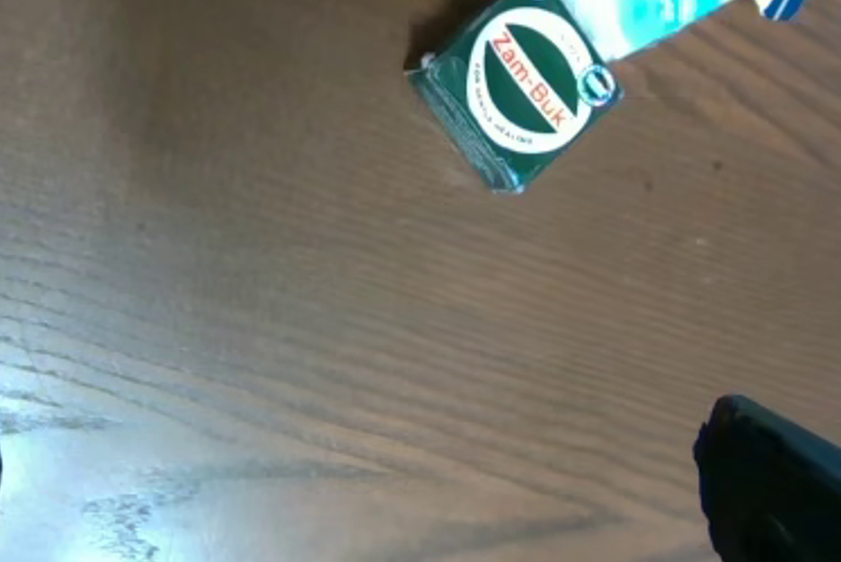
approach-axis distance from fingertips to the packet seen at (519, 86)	0.19 metres
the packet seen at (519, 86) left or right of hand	right
